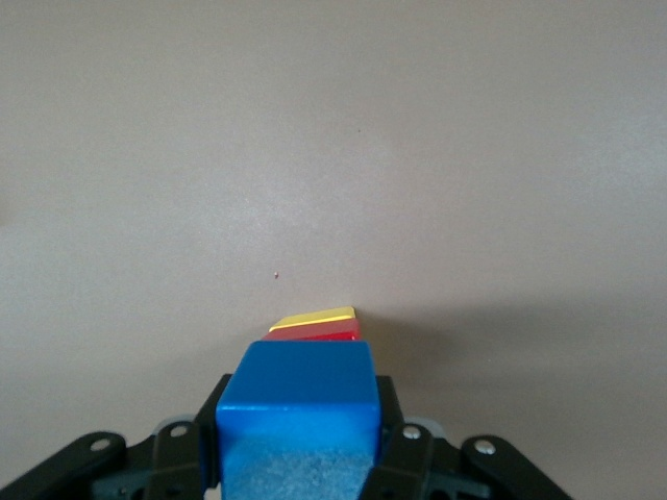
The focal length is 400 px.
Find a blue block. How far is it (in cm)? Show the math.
Pixel: (297, 416)
Opposite edges: (217, 420), (379, 420)
Span in the image = 379 − 217 = 162 px
Physical span ≈ 4.9 cm
Depth = focal length × physical span / span in the image = 400 × 4.9 / 162 = 12.1 cm
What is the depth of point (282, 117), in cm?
28.4
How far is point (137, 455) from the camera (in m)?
0.111
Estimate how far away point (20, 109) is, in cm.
29.6
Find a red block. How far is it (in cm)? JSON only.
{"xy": [346, 328], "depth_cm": 21.4}
